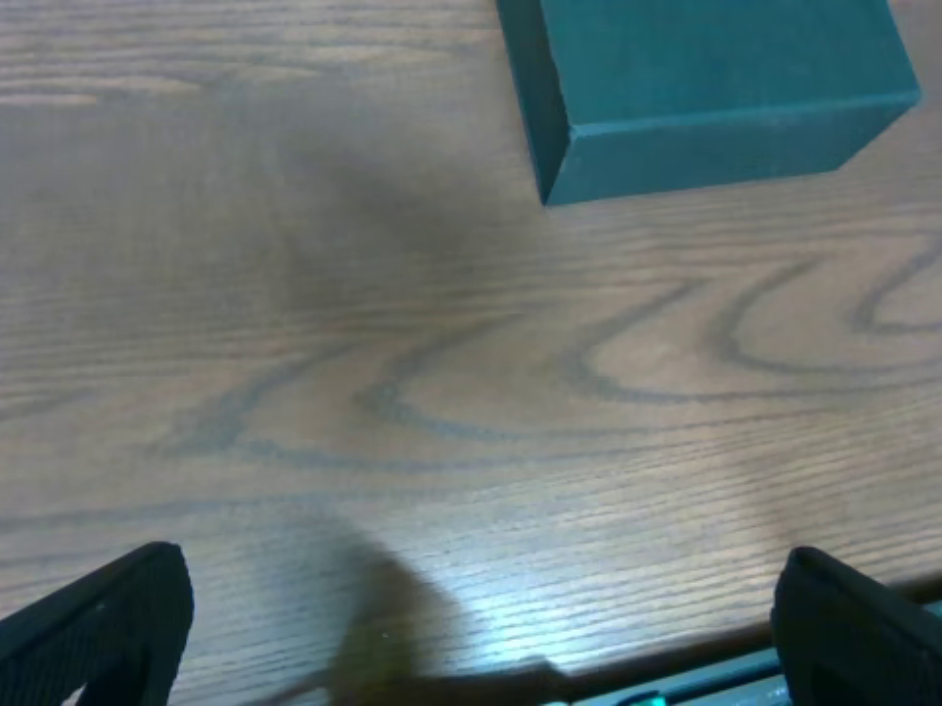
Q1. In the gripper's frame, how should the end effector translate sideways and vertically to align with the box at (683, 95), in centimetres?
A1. 10.7 cm to the right, 4.8 cm up

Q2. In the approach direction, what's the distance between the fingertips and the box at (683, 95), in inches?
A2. 11.2 in

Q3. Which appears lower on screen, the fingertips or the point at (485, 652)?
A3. the point at (485, 652)

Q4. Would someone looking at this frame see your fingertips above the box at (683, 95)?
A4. no

